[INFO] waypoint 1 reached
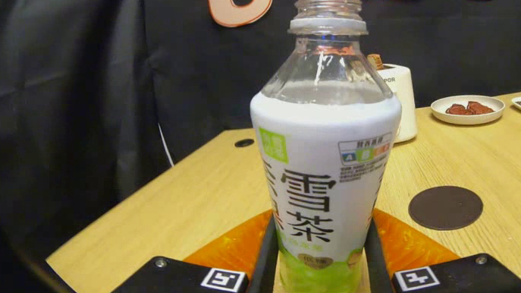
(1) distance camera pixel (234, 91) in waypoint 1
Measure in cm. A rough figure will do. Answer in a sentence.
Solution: The camera's distance to pixel (234, 91) in waypoint 1 comes out to 82 cm.
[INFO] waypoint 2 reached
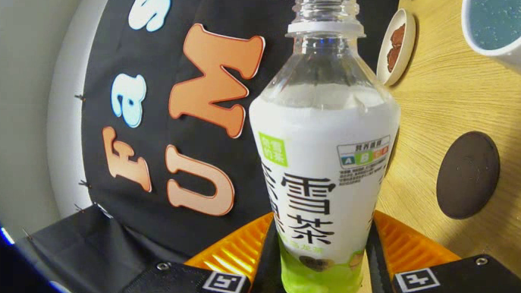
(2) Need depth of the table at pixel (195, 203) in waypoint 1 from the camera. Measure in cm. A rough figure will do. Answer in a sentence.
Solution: The camera's distance to the table at pixel (195, 203) in waypoint 1 comes out to 37 cm.
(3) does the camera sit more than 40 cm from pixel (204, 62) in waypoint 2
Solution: yes
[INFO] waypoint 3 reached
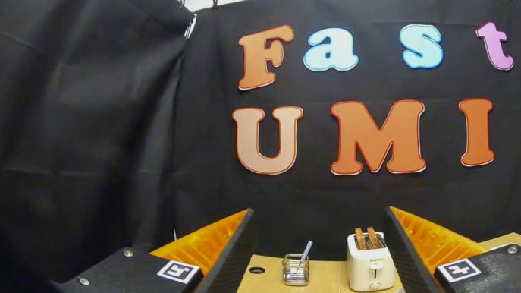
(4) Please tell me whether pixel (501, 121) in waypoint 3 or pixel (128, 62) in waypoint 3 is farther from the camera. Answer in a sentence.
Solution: For pixel (501, 121) in waypoint 3 versus pixel (128, 62) in waypoint 3, the deeper object is pixel (128, 62) in waypoint 3.
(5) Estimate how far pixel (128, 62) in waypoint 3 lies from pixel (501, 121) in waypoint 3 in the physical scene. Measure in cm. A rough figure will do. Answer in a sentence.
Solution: A string stretched from pixel (501, 121) in waypoint 3 to pixel (128, 62) in waypoint 3 would measure 154 cm.
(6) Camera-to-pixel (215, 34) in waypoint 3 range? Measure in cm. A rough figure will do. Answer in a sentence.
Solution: Pixel (215, 34) in waypoint 3 appears at a camera distance of 113 cm.
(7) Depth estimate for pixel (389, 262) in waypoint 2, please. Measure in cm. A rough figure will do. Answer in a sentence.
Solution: Judging by eye, pixel (389, 262) in waypoint 2 is 9 cm from the camera.
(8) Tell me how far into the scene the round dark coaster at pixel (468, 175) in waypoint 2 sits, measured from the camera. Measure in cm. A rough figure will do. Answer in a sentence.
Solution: Measured from the camera, the round dark coaster at pixel (468, 175) in waypoint 2 is 17 cm away.
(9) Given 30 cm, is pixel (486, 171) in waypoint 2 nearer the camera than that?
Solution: yes
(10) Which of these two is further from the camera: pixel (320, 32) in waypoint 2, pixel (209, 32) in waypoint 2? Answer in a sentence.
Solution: Of pixel (320, 32) in waypoint 2 and pixel (209, 32) in waypoint 2, the camera is farther from pixel (209, 32) in waypoint 2.
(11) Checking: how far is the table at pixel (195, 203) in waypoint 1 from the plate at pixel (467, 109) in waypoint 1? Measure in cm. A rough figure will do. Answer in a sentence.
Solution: The real-world distance between the table at pixel (195, 203) in waypoint 1 and the plate at pixel (467, 109) in waypoint 1 is approximately 59 cm.
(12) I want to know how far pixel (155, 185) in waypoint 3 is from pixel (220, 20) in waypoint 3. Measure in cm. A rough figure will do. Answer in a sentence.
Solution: From pixel (155, 185) in waypoint 3 to pixel (220, 20) in waypoint 3 it is 98 cm.
